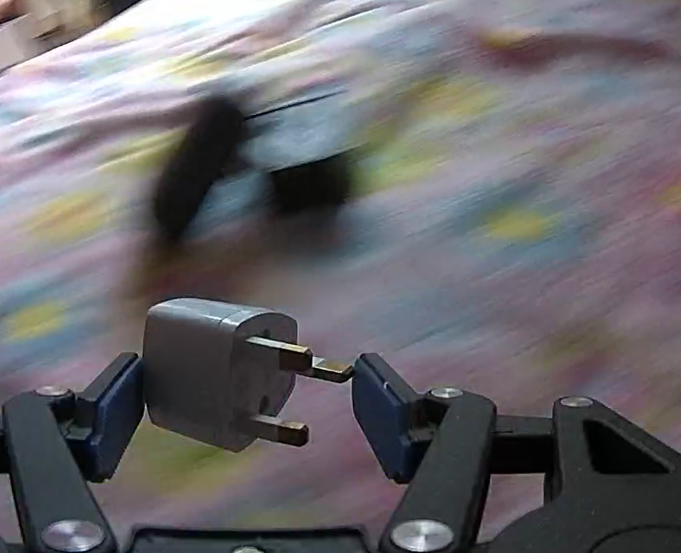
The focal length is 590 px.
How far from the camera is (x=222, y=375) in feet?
0.416

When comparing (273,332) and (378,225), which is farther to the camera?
(378,225)

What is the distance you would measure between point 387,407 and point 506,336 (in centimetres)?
11.4

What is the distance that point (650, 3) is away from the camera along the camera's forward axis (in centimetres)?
39.3

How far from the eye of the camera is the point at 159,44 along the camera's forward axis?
1.918 ft

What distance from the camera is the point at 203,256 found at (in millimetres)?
277

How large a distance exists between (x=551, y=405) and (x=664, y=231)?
0.094m

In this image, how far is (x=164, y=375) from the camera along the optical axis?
0.132 m

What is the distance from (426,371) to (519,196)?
100 mm

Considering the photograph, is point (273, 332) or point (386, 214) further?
point (386, 214)

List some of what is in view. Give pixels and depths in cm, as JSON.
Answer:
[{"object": "grey three-pin plug adapter", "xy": [206, 380], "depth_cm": 12.8}]

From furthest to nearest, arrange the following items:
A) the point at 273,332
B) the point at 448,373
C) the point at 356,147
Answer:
the point at 356,147
the point at 448,373
the point at 273,332

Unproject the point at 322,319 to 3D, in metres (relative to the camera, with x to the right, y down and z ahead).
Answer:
(-0.007, 0.017, 0.235)

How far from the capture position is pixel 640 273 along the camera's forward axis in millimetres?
212

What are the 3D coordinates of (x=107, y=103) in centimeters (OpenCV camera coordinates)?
(-18.3, -13.6, 43.0)

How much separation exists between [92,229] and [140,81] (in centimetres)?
22.7

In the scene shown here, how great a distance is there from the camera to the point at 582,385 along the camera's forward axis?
18.8 cm

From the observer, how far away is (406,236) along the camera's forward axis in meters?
0.259
